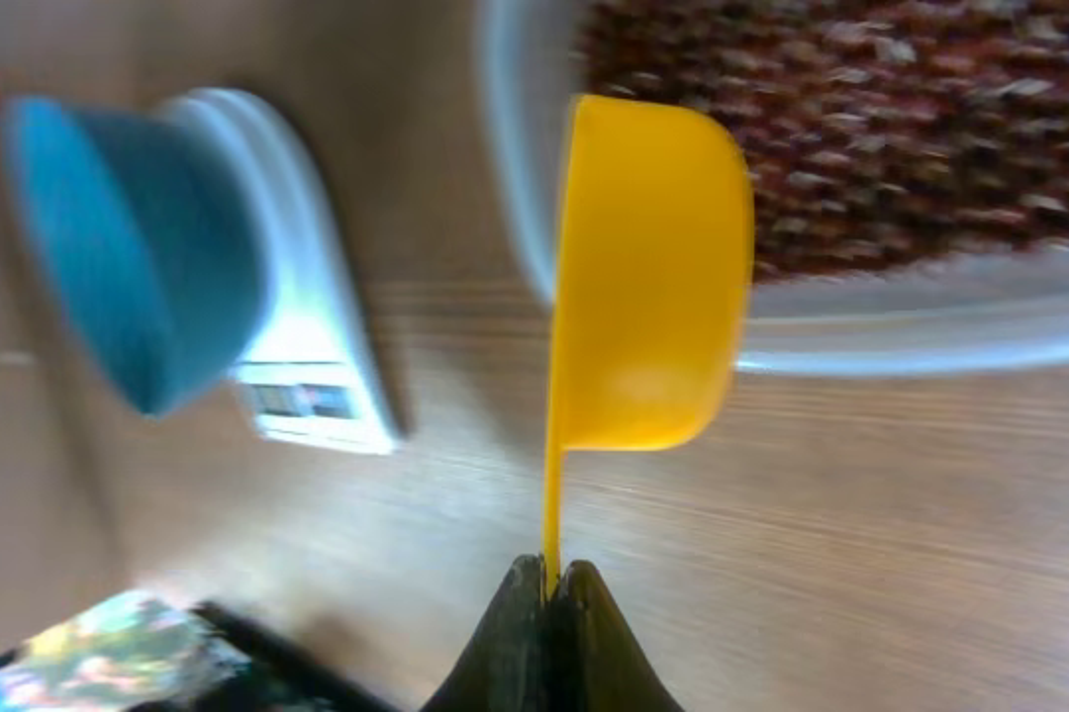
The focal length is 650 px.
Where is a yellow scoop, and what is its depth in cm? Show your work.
Location: (658, 196)
Endpoints: (552, 342), (736, 353)
Apparent size = √((736 - 552)² + (353 - 342)²) = 184 px
Actual size ≈ 3.1 cm
Distance = focal length · actual size / apparent size = 650 · 3.1 / 184 = 11.0 cm
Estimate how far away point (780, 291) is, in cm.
17.9
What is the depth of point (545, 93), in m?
0.18
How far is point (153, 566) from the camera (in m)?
0.88
